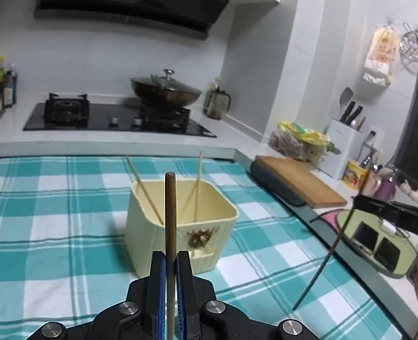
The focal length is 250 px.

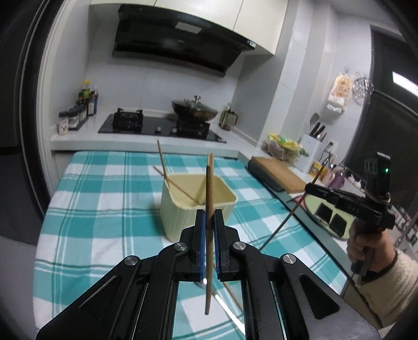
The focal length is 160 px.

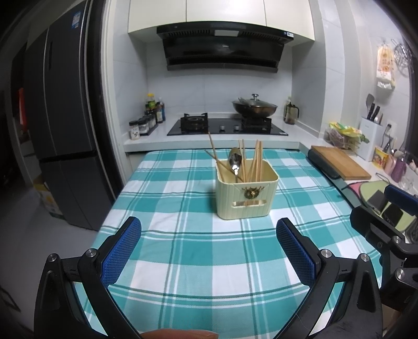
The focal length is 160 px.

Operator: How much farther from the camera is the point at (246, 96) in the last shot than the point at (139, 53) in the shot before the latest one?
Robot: 45 cm
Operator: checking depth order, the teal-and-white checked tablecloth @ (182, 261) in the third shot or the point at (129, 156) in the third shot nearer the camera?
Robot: The teal-and-white checked tablecloth @ (182, 261) in the third shot
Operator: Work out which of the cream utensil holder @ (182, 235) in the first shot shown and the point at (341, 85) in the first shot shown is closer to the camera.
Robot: The cream utensil holder @ (182, 235) in the first shot shown
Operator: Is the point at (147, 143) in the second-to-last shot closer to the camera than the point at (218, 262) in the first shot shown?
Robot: No
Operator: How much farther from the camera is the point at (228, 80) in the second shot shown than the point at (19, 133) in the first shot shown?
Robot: 64 cm
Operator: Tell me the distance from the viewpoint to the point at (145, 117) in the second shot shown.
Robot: 103 cm
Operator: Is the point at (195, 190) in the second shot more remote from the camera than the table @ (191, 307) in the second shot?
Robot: Yes
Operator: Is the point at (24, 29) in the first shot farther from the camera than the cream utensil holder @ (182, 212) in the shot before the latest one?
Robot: Yes
